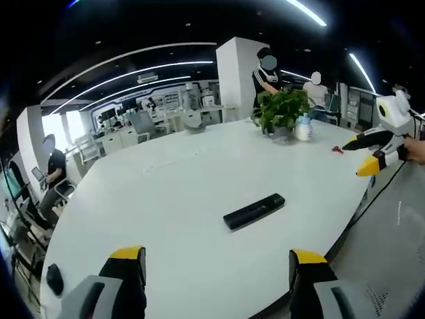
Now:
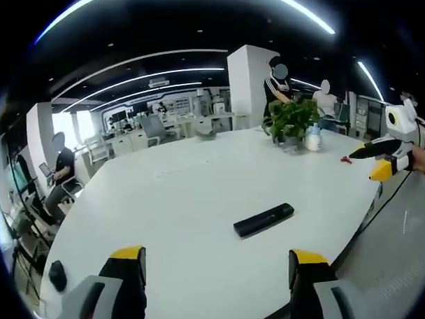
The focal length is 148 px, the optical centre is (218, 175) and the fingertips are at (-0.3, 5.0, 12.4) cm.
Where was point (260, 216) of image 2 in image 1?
[250, 208]
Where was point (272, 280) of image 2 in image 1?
[265, 273]
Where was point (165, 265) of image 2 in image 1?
[159, 261]
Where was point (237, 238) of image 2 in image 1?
[227, 230]
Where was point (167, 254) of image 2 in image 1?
[160, 250]
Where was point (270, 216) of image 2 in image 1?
[261, 207]
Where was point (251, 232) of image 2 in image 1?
[241, 224]
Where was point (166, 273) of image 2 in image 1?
[160, 270]
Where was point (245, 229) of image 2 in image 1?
[235, 221]
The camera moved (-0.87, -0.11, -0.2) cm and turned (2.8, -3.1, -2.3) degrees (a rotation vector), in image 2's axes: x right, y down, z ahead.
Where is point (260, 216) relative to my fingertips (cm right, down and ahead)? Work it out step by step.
Same point in image 1: (250, 208)
Lens distortion: small
Without the rotation = (250, 208) rotated by (-2.8, 3.1, 2.3) degrees = (257, 218)
Disparity in x = 257 - 260 = -3 px, too small to triangulate
Estimated depth ≈ 31.4 cm
Right of the camera ≈ 9.4 cm
Down from the camera ≈ 9.2 cm
From the fingertips = (right, down, depth) - fingertips = (9.4, 9.2, 31.4) - (-0.3, 5.0, 12.4) = (9.7, 4.2, 19.0) cm
Would the fingertips close on that exact spot? no
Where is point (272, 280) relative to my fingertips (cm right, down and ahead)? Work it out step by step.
Same point in image 1: (265, 273)
Lens distortion: too large to triangulate
Estimated depth ≈ 18.6 cm
Right of the camera ≈ 8.8 cm
Down from the camera ≈ 17.3 cm
From the fingertips = (right, down, depth) - fingertips = (8.8, 17.3, 18.6) - (-0.3, 5.0, 12.4) = (9.1, 12.3, 6.2) cm
Would the fingertips close on that exact spot? no
